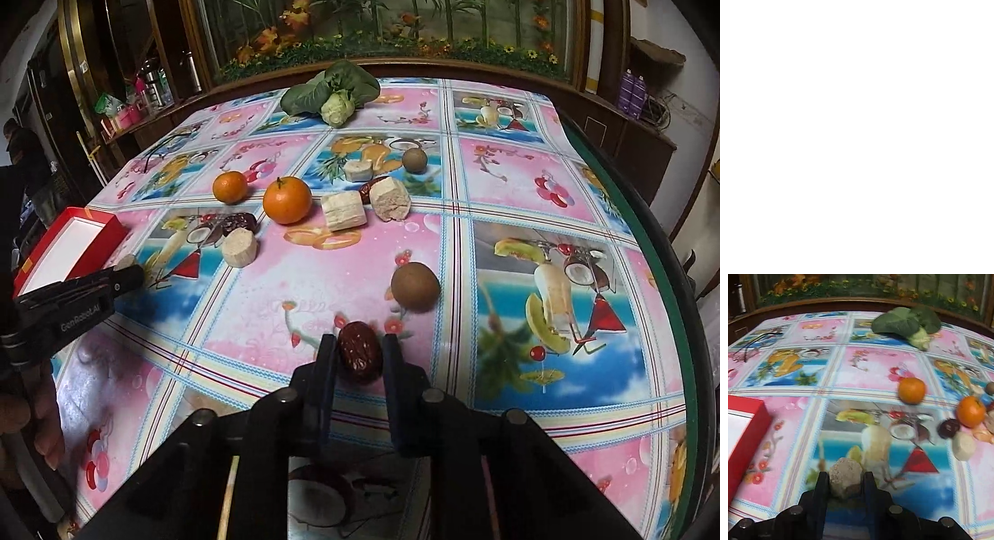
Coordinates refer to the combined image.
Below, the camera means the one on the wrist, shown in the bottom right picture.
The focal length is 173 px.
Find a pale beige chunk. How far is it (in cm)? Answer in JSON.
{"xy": [845, 478], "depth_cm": 11.2}
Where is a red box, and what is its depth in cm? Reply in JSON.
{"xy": [741, 456], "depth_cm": 12.6}
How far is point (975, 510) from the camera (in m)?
0.104
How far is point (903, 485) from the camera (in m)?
0.125
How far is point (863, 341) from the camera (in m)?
0.298
